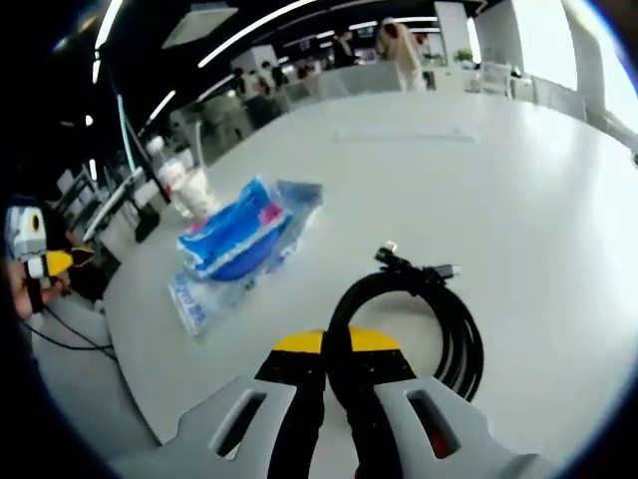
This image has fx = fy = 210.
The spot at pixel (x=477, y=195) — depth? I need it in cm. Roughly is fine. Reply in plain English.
The picture puts the spot at pixel (x=477, y=195) at a depth of 20 centimetres.
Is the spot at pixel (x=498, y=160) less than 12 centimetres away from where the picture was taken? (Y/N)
N.
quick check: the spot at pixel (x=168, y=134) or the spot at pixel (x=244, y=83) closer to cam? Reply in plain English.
The spot at pixel (x=168, y=134) and the spot at pixel (x=244, y=83) differ in depth, and the closer of them is the spot at pixel (x=244, y=83).
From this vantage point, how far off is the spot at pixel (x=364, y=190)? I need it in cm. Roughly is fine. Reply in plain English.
From the viewpoint of this photo, the spot at pixel (x=364, y=190) is 25 centimetres away.
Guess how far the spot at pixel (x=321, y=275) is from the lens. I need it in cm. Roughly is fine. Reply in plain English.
The scene depth at the spot at pixel (x=321, y=275) is 18 centimetres.
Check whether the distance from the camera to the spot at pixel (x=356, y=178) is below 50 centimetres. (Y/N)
Y.
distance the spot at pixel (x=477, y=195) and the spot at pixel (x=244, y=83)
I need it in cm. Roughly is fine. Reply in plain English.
The distance from the spot at pixel (x=477, y=195) to the spot at pixel (x=244, y=83) is 376 centimetres.
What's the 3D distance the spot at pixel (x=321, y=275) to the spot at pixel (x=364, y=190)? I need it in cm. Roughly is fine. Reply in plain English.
A string stretched from the spot at pixel (x=321, y=275) to the spot at pixel (x=364, y=190) would measure 13 centimetres.
